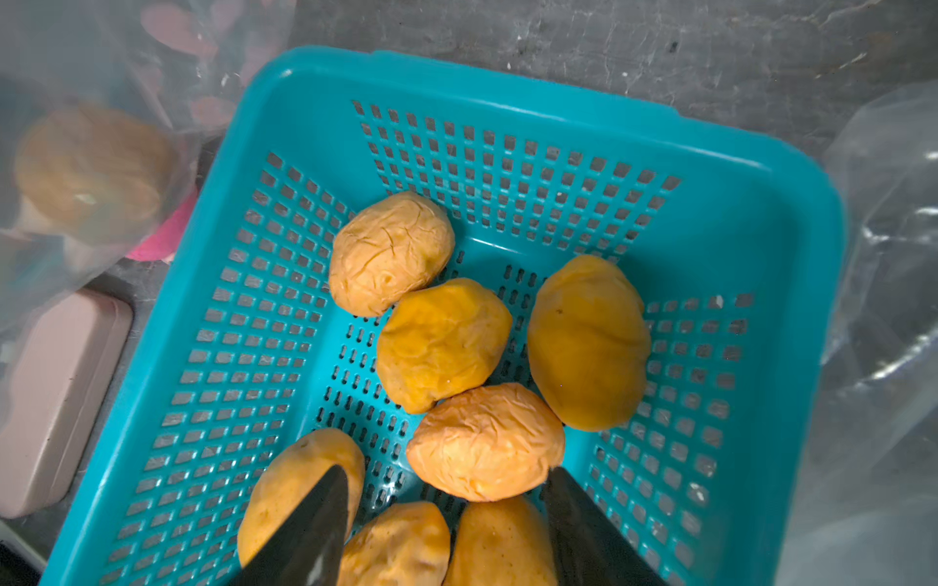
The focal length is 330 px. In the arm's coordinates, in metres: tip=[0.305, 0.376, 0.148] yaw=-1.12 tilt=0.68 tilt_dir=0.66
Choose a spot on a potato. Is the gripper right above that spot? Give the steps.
Potato: pixel (486, 444)
Spot straight below the gripper: (478, 431)
Error right in the picture ≈ 0.004 m
Error up in the picture ≈ -0.006 m
Picture right, in the arm's axes = (cos(yaw), sin(yaw)) = (cos(-1.12), sin(-1.12)) = (0.436, -0.900)
Picture up, in the arm's axes = (-sin(yaw), cos(yaw)) = (0.900, 0.436)
Move = error right · picture right + error up · picture up = 0.004 · (0.436, -0.900) + (-0.006) · (0.900, 0.436) = (-0.004, -0.006) m
Target = tip + move = (0.305, 0.376) + (-0.004, -0.006) = (0.301, 0.370) m
Length of the move = √((-0.004)² + (-0.006)²) = 0.007 m
Lined up (within 0.02 m)? 0.007 < 0.02, so yes
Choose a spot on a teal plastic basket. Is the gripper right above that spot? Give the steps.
Teal plastic basket: pixel (562, 172)
Spot straight below the gripper: (478, 431)
Error right in the picture ≈ 0.042 m
Error up in the picture ≈ 0.115 m
Picture right, in the arm's axes = (cos(yaw), sin(yaw)) = (cos(-1.12), sin(-1.12)) = (0.436, -0.900)
Picture up, in the arm's axes = (-sin(yaw), cos(yaw)) = (0.900, 0.436)
Move = error right · picture right + error up · picture up = 0.042 · (0.436, -0.900) + 0.115 · (0.900, 0.436) = (0.122, 0.012) m
Target = tip + move = (0.305, 0.376) + (0.122, 0.012) = (0.427, 0.388) m
Length of the move = √(0.122² + 0.012²) = 0.123 m
Lined up (within 0.02 m)? 0.123 ≥ 0.02, so no
